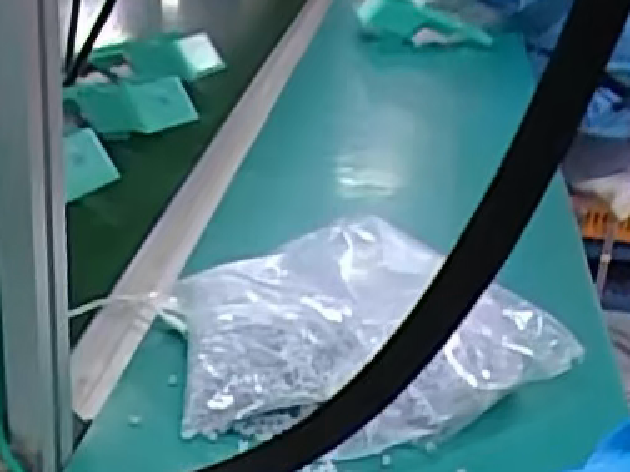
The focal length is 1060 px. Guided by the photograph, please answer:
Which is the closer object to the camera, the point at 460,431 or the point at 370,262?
the point at 460,431

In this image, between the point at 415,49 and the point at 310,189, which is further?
the point at 415,49

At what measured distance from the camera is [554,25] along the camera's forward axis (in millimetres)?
1750

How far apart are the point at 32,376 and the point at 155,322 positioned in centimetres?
18.9

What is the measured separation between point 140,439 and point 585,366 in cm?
27.7

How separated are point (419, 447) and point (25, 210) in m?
0.248

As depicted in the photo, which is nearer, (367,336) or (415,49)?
(367,336)

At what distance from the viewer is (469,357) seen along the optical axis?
0.593m

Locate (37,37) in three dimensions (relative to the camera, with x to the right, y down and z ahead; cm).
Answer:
(-10.5, -7.5, 40.8)

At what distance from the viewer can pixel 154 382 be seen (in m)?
0.603

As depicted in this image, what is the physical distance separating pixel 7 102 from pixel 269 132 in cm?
64.1

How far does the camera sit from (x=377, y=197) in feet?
4.558

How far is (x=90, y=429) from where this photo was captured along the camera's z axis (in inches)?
21.26

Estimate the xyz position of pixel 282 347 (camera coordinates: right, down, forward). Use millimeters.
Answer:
(-18, 63, 592)

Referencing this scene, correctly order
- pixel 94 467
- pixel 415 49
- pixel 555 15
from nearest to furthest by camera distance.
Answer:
pixel 94 467
pixel 415 49
pixel 555 15

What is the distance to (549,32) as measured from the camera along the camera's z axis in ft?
5.786

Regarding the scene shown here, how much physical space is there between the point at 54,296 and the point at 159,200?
437mm

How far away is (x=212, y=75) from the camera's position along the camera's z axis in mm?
1168

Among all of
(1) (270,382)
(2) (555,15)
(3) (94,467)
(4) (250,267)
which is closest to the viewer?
(3) (94,467)

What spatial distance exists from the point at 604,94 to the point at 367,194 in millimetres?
542

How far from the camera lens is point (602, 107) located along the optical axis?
67.39 inches

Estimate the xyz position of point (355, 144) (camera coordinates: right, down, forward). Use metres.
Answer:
(0.050, -0.111, 1.298)

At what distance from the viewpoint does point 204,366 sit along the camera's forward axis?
1.891 ft
